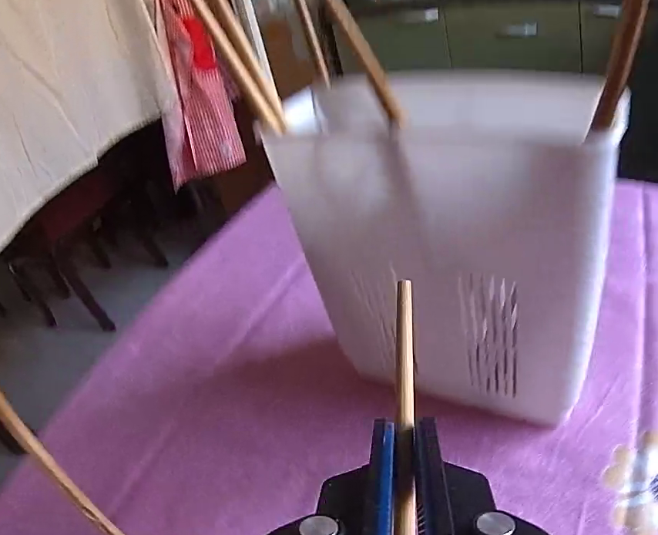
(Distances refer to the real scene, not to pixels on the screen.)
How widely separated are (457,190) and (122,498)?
259 millimetres

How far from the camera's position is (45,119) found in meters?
0.868

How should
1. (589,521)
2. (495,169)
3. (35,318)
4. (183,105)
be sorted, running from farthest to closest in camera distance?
(35,318) > (183,105) > (589,521) > (495,169)

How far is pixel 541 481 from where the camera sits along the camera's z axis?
19.2 centimetres

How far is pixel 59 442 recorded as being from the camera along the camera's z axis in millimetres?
304

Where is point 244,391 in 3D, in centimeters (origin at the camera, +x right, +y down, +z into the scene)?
(-5.6, 7.8, 29.5)

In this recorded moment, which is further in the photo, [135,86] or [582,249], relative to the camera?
[135,86]

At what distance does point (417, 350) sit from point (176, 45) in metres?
1.163

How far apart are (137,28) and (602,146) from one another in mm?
1267

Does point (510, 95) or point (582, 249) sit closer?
point (582, 249)

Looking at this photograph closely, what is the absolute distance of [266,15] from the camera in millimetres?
1218

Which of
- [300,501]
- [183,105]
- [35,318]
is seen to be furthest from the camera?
[35,318]

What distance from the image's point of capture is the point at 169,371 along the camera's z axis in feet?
1.088

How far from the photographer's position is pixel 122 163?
185.5 centimetres

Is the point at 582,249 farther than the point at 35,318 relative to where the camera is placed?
No

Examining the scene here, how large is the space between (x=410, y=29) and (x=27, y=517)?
1689 millimetres

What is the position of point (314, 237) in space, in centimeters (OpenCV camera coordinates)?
(-0.7, -1.3, 21.6)

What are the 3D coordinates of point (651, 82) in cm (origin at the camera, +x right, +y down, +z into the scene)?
(111.3, -71.1, 132.3)

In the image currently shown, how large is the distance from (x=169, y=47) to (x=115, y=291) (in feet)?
3.951

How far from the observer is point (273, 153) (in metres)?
0.194

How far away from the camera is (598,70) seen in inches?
54.41

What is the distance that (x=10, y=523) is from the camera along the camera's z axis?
9.94 inches

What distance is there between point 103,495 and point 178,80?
1127mm
